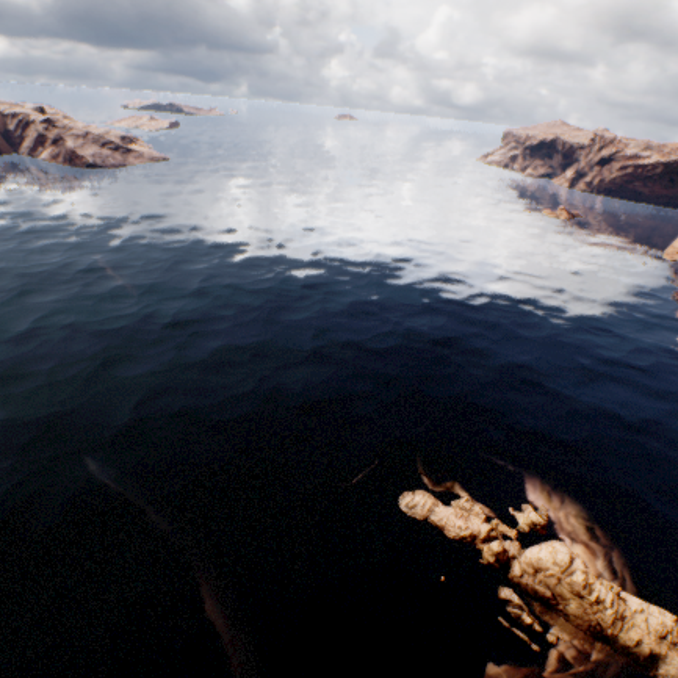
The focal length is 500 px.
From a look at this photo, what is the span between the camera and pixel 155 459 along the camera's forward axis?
33500mm

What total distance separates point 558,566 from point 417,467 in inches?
457

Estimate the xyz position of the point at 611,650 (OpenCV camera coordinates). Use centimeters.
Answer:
(1375, 1576, 2458)

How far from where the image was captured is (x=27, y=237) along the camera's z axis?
73163 millimetres

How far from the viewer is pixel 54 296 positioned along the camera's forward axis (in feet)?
183

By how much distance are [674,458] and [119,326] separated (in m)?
51.2

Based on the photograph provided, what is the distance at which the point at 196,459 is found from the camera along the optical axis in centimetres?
3392

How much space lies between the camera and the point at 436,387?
152 feet

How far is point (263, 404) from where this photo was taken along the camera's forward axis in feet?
134

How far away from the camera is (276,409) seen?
4043 cm

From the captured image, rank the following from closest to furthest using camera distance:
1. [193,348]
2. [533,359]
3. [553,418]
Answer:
1. [553,418]
2. [193,348]
3. [533,359]

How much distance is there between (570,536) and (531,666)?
1018 centimetres

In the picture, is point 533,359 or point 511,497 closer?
point 511,497

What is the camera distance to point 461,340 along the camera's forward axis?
56046 mm

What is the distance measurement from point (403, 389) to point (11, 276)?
1930 inches

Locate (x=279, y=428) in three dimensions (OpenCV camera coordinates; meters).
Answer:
(-4.66, 6.98, 38.23)

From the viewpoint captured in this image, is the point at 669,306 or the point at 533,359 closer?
the point at 533,359

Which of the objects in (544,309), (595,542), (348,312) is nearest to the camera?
(595,542)

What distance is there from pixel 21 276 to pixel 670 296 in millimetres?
88584

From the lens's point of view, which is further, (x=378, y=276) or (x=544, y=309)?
(x=378, y=276)

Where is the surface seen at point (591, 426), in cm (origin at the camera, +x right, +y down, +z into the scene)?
(2129, 755, 4310)

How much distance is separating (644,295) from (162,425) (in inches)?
2797

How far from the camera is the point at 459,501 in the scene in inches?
1264
